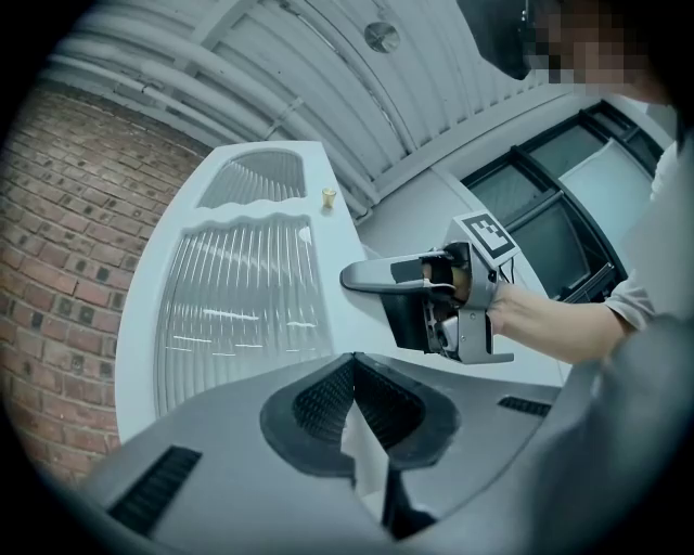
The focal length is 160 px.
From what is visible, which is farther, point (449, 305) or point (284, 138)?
point (284, 138)

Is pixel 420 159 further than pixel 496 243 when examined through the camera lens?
Yes

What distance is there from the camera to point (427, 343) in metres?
0.166

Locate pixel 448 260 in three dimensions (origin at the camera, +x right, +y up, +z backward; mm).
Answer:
(93, 13, -140)

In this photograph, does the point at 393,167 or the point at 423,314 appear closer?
the point at 423,314

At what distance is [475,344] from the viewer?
0.386 ft

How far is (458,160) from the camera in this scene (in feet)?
3.966

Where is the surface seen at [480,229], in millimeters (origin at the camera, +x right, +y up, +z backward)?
(132, 45, -136)

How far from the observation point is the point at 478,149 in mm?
1100

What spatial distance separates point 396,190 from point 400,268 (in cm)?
169.8

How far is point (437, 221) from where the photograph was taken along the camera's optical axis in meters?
1.213

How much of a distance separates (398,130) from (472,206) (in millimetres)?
940

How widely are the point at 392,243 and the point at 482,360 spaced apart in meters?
1.383

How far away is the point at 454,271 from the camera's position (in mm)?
140

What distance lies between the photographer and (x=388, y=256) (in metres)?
1.409

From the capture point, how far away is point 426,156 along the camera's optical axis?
128.2 centimetres

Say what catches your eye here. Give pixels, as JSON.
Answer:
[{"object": "small brass knob", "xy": [330, 196]}, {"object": "cabinet door", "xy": [243, 315]}]

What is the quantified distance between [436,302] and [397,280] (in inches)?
2.63
